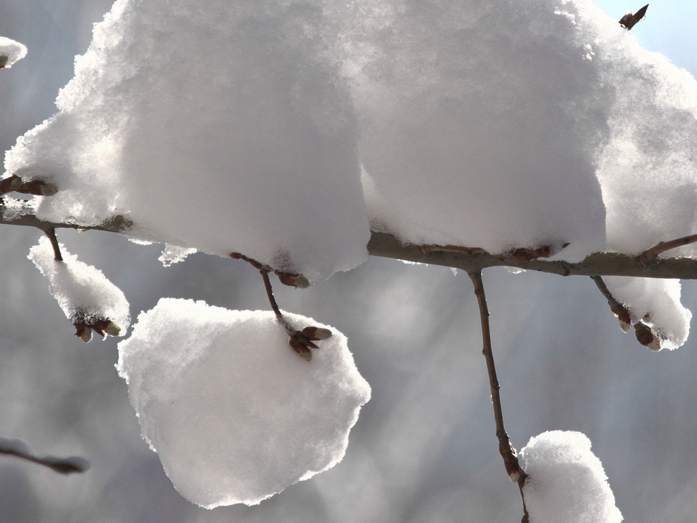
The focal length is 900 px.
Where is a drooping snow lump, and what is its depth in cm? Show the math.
Position in the image: (237, 400)
Edges: (120, 361), (349, 436)
Size in the image = sqrt((349 - 120)^2 + (436 - 361)^2) = 241 px
Real size ≈ 4.9 cm
Depth = focal length * real size / size in the image = 900 * 4.9 / 241 = 18.3 cm
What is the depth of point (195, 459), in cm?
18.2
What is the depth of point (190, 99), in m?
0.16
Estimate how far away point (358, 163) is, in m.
0.16
